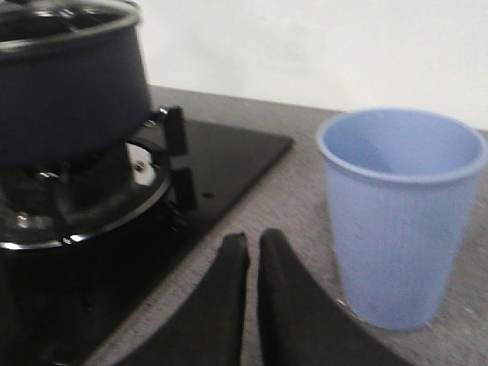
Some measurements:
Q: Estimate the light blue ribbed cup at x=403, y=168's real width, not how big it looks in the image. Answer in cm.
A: 6.7 cm.
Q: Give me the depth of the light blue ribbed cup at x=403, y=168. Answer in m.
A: 0.246 m.
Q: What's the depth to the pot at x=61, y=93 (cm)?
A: 29.1 cm.
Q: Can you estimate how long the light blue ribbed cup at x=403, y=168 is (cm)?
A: 12.0 cm.
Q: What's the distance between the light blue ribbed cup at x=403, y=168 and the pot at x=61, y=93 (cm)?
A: 22.4 cm.
